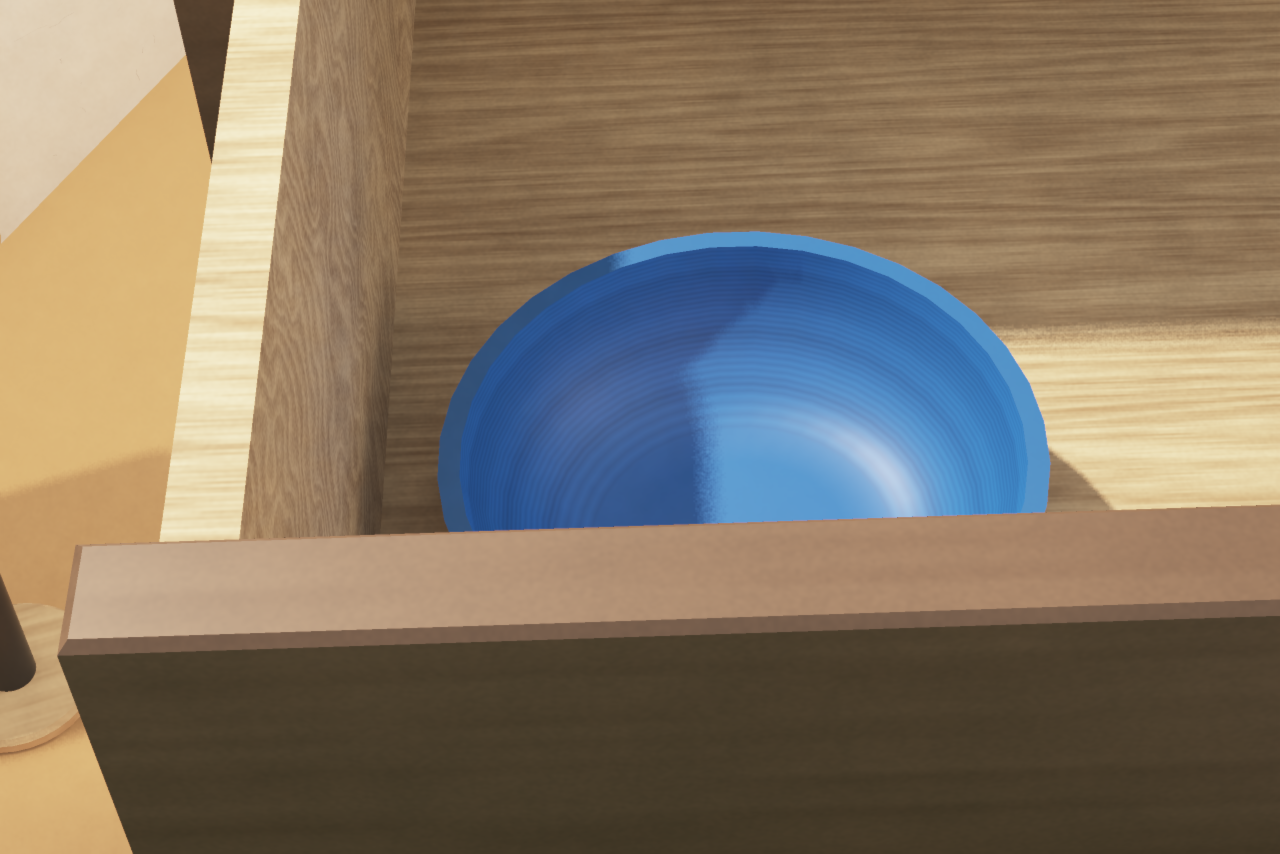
Query: the depth at point [127, 731]? Answer in a sentence.
Result: Point [127, 731] sits 21.9cm from the camera.
Query: the depth at point [167, 146]? Answer in a sentence.
Result: Point [167, 146] sits 120.1cm from the camera.
Query: the depth at point [1115, 743]? Answer in a sentence.
Result: Point [1115, 743] sits 22.3cm from the camera.
Query: the depth at point [865, 26]? Answer in a sentence.
Result: Point [865, 26] sits 42.5cm from the camera.
Query: the depth at point [13, 669]? Answer in a sentence.
Result: Point [13, 669] sits 97.7cm from the camera.
Query: the depth at point [21, 726]? Answer in a sentence.
Result: Point [21, 726] sits 97.5cm from the camera.
Query: what is distance between point [127, 731] and point [865, 26]
Answer in a sentence.
Result: Taking depth into account, point [127, 731] and point [865, 26] are 24.3cm apart.
Query: Checking: how far is point [658, 676] from my camera right now? Answer in a sentence.
Result: The z-distance from the camera to point [658, 676] is 21.4cm.
